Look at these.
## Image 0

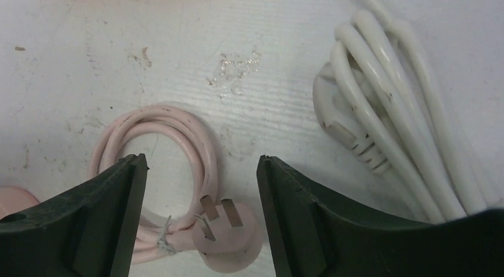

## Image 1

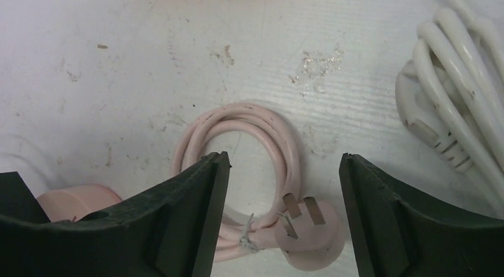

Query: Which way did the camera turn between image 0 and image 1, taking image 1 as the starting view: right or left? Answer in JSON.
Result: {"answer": "right"}
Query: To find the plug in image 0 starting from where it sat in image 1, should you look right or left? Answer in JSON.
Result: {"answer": "left"}
